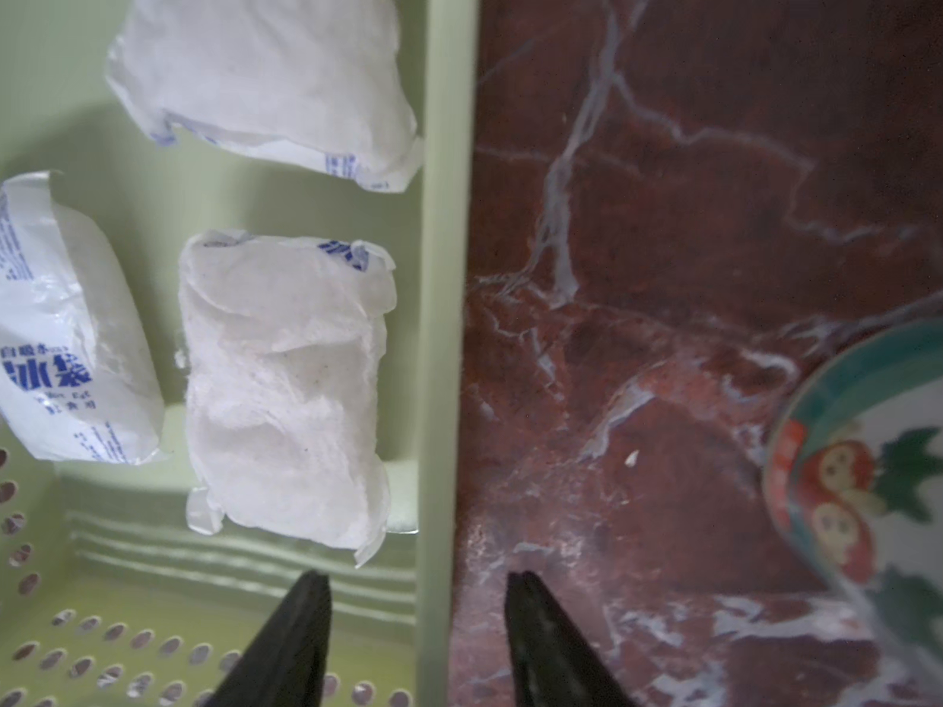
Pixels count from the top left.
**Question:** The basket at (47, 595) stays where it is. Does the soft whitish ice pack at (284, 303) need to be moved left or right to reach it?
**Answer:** left

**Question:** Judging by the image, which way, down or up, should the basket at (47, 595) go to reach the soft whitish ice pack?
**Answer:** up

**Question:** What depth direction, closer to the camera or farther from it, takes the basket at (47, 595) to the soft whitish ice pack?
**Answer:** closer

